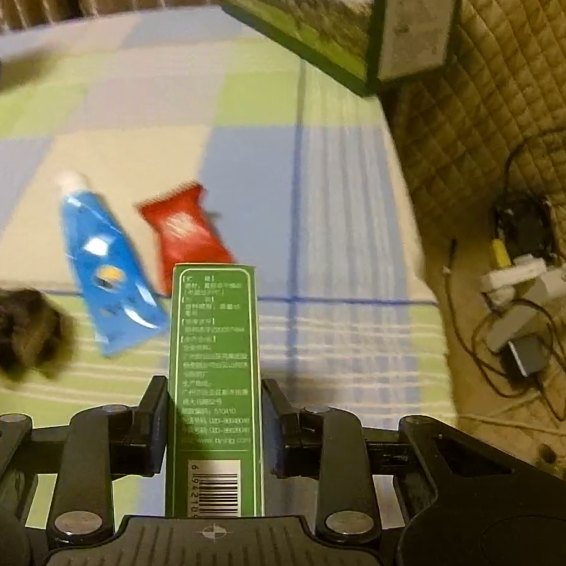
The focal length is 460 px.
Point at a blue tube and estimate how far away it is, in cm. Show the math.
Location: (127, 315)
Edge pixels: (73, 271), (129, 245)
Span in pixels = sqrt((129 - 73)^2 + (271 - 245)^2) = 62 px
Physical span: about 4.2 cm
Distance from the camera = focal length * physical span / span in pixels = 460 * 4.2 / 62 = 31.2 cm
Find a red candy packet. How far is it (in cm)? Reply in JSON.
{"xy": [178, 220], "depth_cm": 29.5}
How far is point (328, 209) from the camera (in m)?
0.321
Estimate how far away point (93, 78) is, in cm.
46.8
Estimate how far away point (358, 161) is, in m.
0.347
